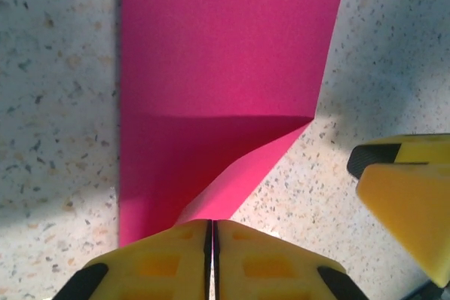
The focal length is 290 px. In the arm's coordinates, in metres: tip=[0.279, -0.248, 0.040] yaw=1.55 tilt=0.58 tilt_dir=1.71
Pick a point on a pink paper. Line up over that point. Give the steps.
Pink paper: pixel (228, 24)
Spot straight below the gripper: (172, 188)
Gap right in the picture ≈ 0.025 m
Gap up in the picture ≈ 0.061 m
Picture right, in the arm's axes = (cos(yaw), sin(yaw)) = (cos(1.55), sin(1.55)) = (0.021, 1.000)
Picture up, in the arm's axes = (-sin(yaw), cos(yaw)) = (-1.000, 0.021)
Move = gap right * picture right + gap up * picture up = 0.025 * (0.021, 1.000) + 0.061 * (-1.000, 0.021) = (-0.060, 0.026) m
Target = tip + move = (0.279, -0.248) + (-0.060, 0.026) = (0.219, -0.222) m
Distance to move = sqrt((-0.060)^2 + 0.026^2) = 0.065 m
Lined up before moving (within 0.02 m)? 0.065 >= 0.02, so no
